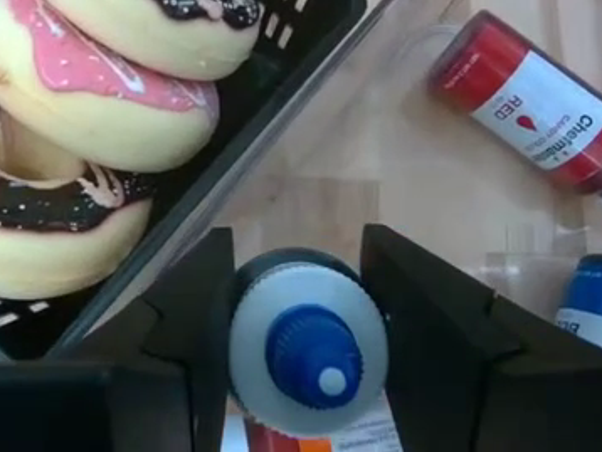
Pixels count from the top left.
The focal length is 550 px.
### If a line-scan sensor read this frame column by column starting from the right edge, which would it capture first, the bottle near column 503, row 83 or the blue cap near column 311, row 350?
The bottle.

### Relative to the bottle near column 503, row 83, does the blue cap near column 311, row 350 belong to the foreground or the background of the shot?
The foreground.

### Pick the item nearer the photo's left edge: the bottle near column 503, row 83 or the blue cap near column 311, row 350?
The blue cap.

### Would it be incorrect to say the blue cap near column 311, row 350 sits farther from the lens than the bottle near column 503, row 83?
Yes.

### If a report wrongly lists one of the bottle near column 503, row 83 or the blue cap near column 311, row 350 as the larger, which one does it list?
The blue cap.

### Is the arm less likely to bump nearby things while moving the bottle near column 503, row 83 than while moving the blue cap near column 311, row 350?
No.

